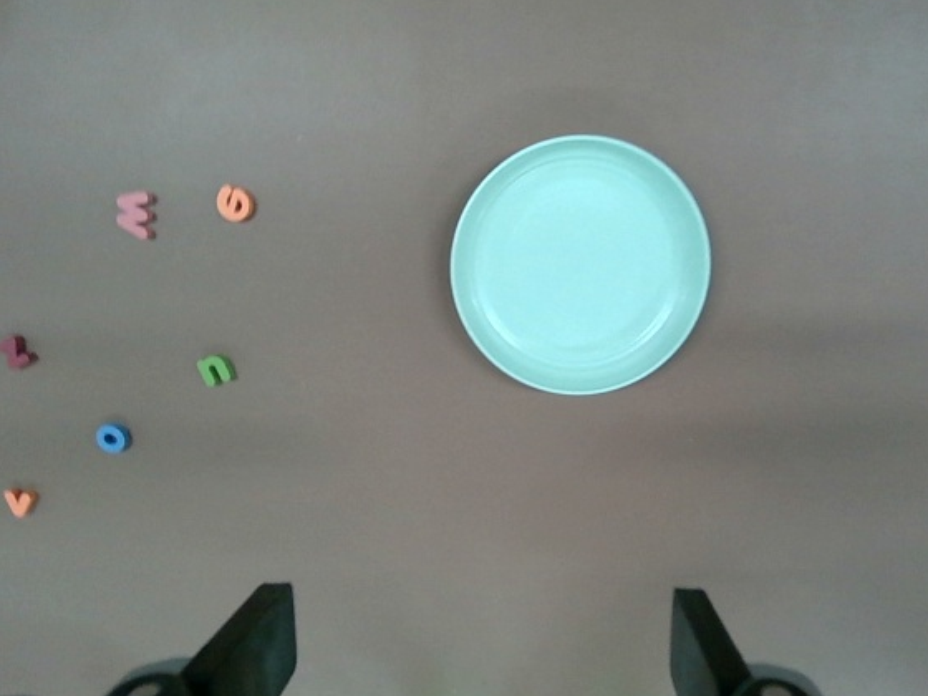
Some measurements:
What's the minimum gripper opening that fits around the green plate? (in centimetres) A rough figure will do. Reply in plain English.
Roughly 20 centimetres.
